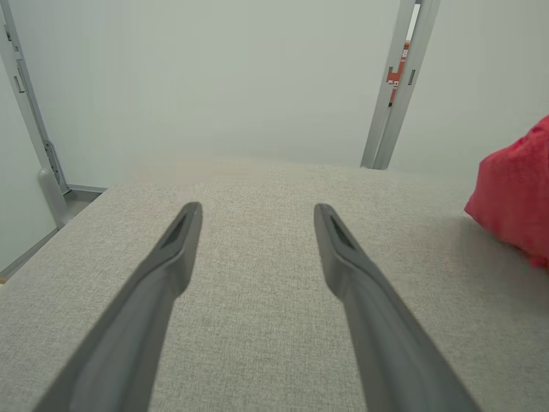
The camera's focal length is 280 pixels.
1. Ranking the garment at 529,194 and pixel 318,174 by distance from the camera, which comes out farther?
pixel 318,174
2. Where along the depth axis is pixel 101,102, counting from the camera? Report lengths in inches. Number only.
29.6
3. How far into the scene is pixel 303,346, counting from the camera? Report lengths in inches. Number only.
8.5
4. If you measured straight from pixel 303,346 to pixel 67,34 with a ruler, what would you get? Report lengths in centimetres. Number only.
90.9
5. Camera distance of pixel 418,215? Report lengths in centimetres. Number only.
36.5
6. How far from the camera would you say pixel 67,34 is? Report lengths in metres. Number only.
0.658
